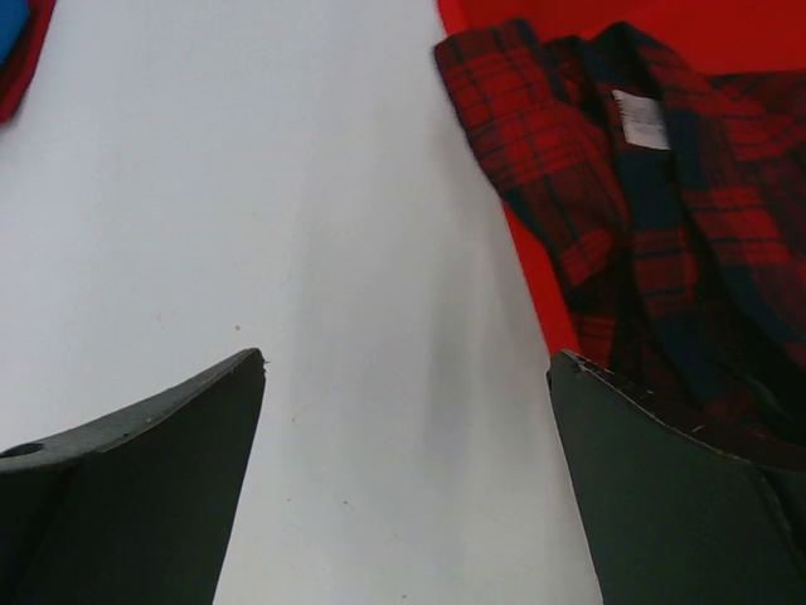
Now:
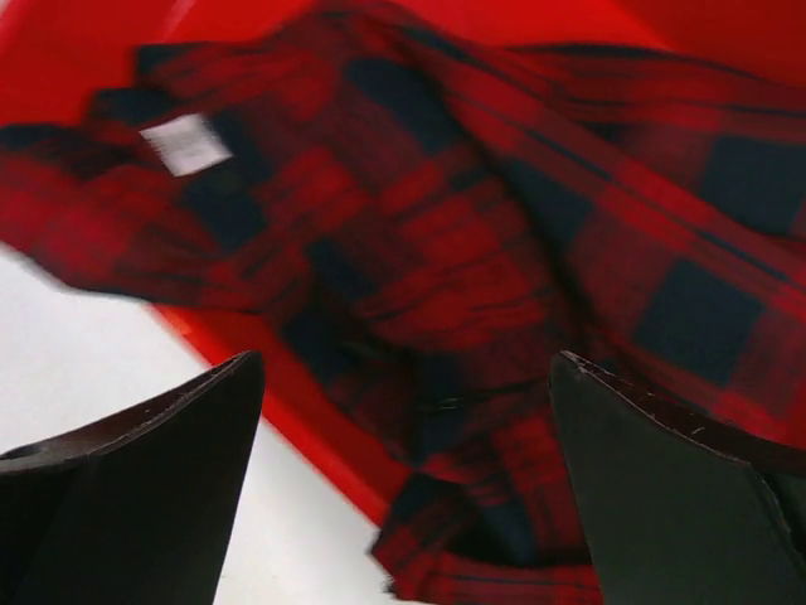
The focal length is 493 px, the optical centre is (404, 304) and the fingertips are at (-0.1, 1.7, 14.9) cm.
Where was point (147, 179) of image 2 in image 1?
[592, 124]
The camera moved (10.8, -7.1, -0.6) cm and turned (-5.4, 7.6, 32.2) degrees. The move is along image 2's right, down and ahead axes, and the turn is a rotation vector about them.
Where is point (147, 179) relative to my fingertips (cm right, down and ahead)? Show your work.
In image 1: (592, 124)
Lens distortion: small
With the camera's turn undone = (592, 124) rotated by (5.4, -7.6, -32.2) degrees = (392, 20)
Parallax in x = 392 − 147 = 245 px
Pixels from centre = 392 − 404 = -12 px
Depth = (focal length × move right − pixels from centre × move ahead) ÷ parallax = (493 × 10.8 − (-12) × (-0.6)) ÷ 245 = (5324.4 − 7.2) ÷ 245 = 5317.2 ÷ 245 = 21.7 cm
Right of the camera = (x − centre x) × depth ÷ focal length = (147 − 404) × 21.7 ÷ 493 = -11.3 cm
Down from the camera = (y − centre y) × depth ÷ focal length = (179 − 304) × 21.7 ÷ 493 = -5.5 cm
Offset = (right, down, depth) − fingertips = (-11.3, -5.5, 21.7) − (-0.1, 1.7, 14.9) = (-11.2, -7.2, 6.8) cm
If I closed now, would that point be between the fingertips? no
